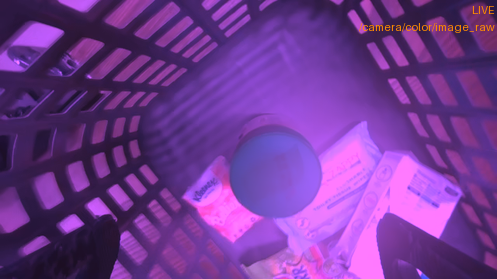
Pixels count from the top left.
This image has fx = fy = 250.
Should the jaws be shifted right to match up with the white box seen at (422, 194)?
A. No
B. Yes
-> B
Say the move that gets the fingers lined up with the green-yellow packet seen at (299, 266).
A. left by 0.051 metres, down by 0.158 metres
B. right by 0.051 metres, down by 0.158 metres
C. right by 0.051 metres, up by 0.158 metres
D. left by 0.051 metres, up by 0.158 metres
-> B
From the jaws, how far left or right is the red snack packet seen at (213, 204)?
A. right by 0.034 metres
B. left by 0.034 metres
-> B
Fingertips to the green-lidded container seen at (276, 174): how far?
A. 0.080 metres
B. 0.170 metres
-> A
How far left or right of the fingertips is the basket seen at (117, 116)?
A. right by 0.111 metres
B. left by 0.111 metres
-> B
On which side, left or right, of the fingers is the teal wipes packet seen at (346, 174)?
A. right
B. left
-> A
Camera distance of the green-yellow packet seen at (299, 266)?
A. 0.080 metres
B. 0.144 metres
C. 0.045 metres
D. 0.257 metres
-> D
